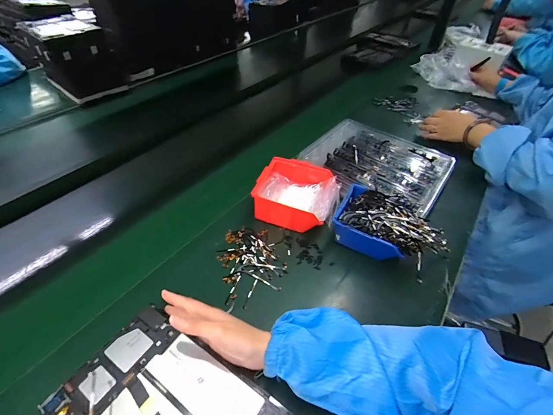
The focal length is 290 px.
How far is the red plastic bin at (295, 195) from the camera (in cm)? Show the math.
Opposite edges: (255, 182), (333, 206)
Physical size ≈ 15.8 cm
Size in the image = √((333 - 255)² + (206 - 182)²) = 82 px
Distance = focal length × physical size / size in the image = 290 × 15.8 / 82 = 55.9 cm
